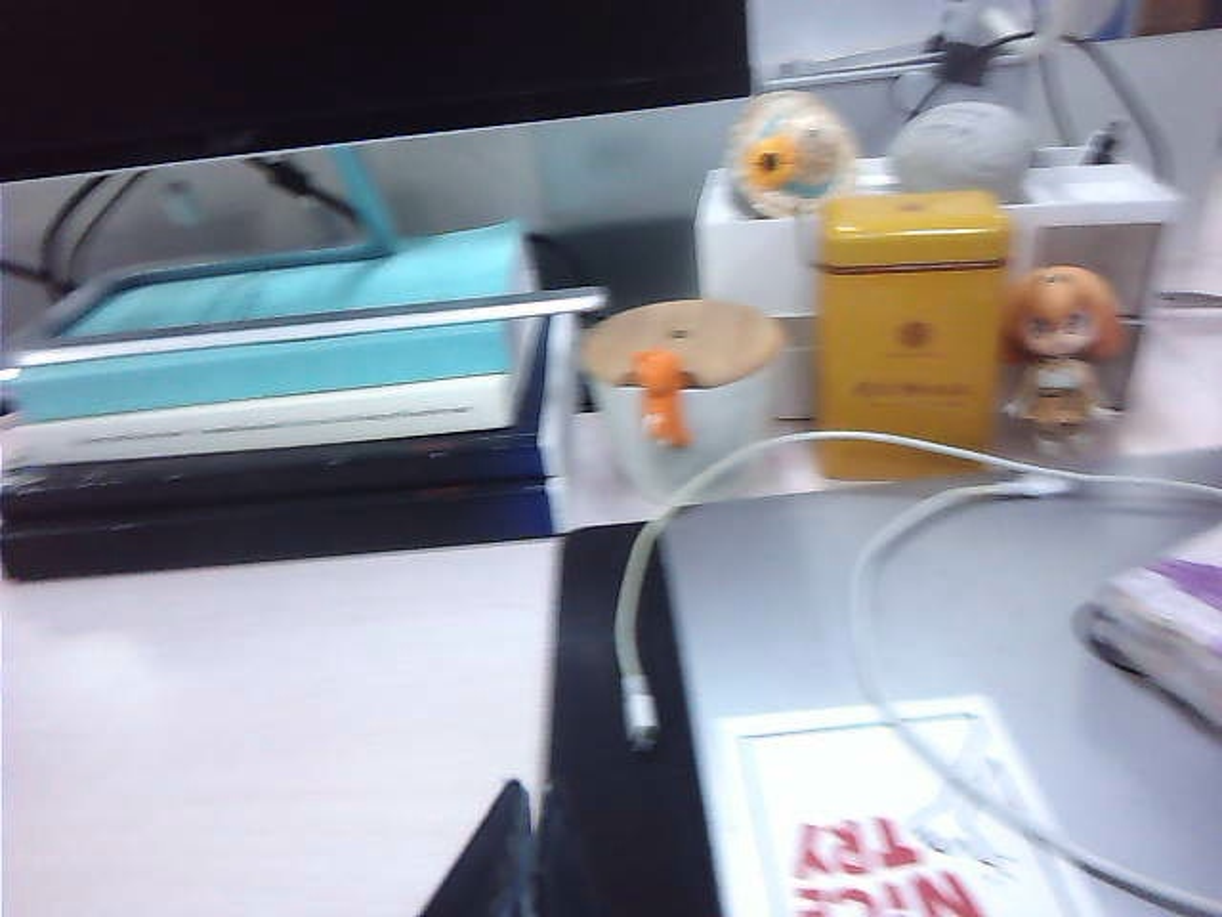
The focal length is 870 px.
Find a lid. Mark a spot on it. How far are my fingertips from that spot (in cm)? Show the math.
Where the fingertips would meet: at (540, 794), depth ≈ 9.6 cm
Lid: at (722, 342), depth ≈ 43.8 cm
Ahead = object depth - fingertip depth = 43.8 - 9.6 = 34.2 cm
Right of the fingertips ≈ 6.0 cm
Down from the fingertips ≈ -9.4 cm
Total distance = √(ahead² + right² + down²) = √(34.2² + 6.0² + (-9.4)²) = 36.0 cm
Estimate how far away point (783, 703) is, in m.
0.307
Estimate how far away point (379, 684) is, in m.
0.368
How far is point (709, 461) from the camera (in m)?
0.434
